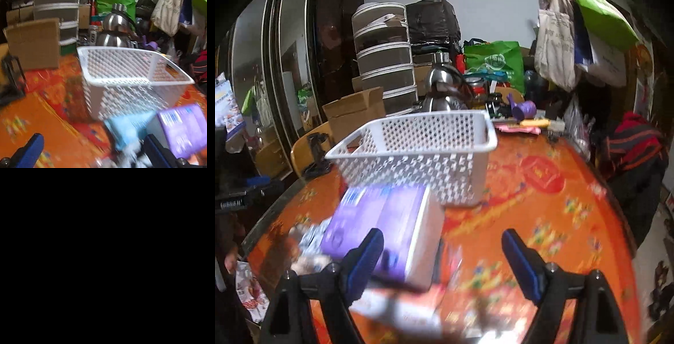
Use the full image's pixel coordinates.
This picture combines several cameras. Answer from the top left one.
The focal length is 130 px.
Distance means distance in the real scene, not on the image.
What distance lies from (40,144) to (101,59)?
0.351m

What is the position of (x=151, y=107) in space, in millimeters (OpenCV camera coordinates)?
(126, 57, 302)

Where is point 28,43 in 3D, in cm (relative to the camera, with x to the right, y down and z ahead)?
(-27.8, -16.3, 39.6)

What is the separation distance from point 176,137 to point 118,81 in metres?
0.303

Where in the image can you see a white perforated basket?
(129,80)

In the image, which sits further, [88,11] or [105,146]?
[88,11]

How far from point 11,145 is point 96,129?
0.211 meters

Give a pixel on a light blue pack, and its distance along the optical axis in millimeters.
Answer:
[128,131], 234 millimeters

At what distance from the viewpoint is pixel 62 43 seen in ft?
1.891

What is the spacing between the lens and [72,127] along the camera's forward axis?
0.277 metres

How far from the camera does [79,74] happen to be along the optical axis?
0.474 m

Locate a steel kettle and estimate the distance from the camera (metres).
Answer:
[115,31], 0.487 metres

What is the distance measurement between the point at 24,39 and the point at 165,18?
0.941 m

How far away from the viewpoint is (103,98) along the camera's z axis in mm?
242

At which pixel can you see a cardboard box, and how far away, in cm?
[34,43], 40.5 cm

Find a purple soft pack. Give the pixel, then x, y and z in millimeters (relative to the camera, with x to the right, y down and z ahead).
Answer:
(184, 131), at (140, 74, 167)

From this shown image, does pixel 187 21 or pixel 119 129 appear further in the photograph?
pixel 187 21

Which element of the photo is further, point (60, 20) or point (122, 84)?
point (60, 20)

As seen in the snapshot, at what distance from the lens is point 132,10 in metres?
1.052

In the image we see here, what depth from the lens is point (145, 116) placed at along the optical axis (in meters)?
0.286

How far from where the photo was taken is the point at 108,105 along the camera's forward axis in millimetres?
259

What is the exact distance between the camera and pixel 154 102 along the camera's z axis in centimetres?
28.9
